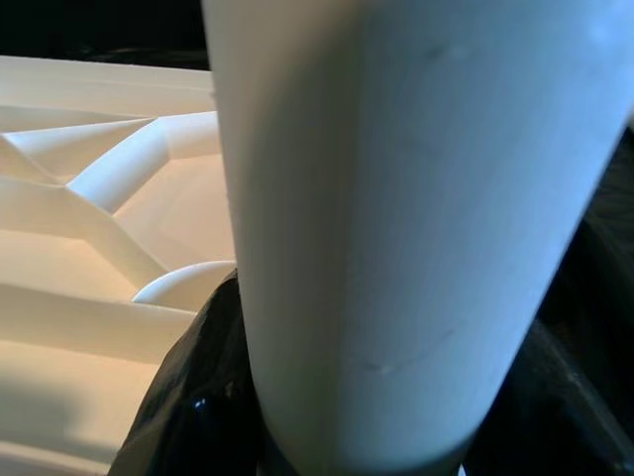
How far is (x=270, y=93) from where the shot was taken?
4.6cm

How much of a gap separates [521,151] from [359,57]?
2.2cm

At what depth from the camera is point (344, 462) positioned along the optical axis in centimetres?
5.6

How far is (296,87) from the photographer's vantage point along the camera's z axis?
45mm

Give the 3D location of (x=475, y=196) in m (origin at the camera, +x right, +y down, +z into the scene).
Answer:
(0.019, -0.004, 0.049)

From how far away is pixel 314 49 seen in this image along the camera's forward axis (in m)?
0.042

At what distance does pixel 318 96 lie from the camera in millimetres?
44

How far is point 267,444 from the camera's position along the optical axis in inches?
2.49

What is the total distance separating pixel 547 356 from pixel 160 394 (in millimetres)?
57

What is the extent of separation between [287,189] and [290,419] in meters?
0.033

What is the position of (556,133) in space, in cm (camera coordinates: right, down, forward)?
(2.8, -1.1, 4.6)

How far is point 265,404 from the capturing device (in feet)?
0.197

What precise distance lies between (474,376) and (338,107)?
1.51 inches

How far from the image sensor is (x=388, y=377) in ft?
0.166

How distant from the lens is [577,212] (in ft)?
0.178

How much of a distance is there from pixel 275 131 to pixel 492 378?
0.144ft

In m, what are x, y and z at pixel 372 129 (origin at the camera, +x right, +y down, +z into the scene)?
(0.006, -0.011, 0.045)
